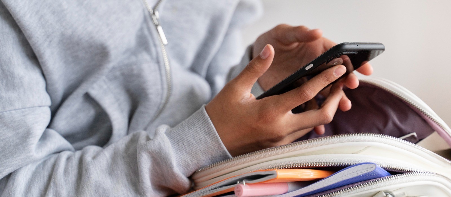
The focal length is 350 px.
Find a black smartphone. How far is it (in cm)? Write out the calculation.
Location: (328, 61)
Endpoints: (256, 98), (381, 43)
Size in the image = √((381 - 256)² + (98 - 43)²) = 137 px
True size ≈ 13.5 cm
Distance = focal length · true size / size in the image = 350 · 13.5 / 137 = 34.5 cm
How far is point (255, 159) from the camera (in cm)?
33.3
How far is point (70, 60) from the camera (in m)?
0.437
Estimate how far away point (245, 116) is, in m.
0.366
